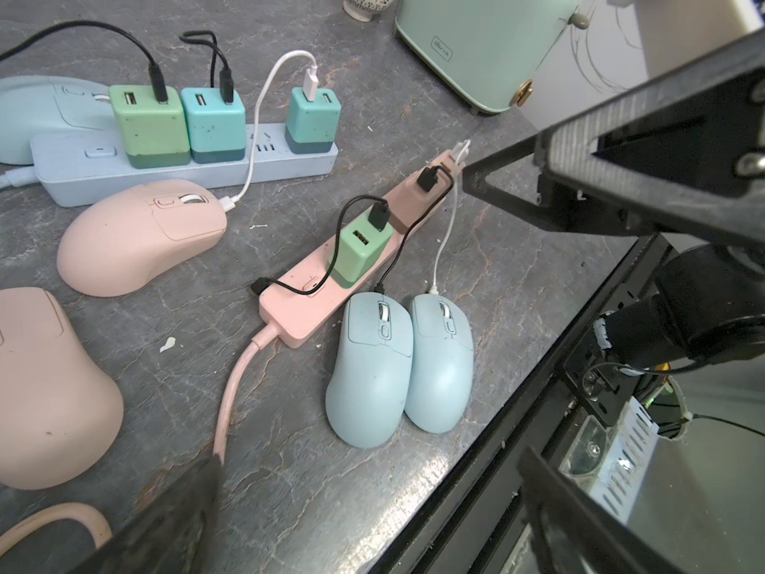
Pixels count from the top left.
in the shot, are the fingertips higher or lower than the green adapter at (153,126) lower
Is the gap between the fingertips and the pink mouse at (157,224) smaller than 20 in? yes
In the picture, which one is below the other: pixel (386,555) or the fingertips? pixel (386,555)
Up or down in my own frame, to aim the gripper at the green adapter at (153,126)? up
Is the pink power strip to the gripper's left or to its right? left
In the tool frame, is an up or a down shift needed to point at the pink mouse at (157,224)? up
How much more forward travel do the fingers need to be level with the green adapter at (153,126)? 7.0 in
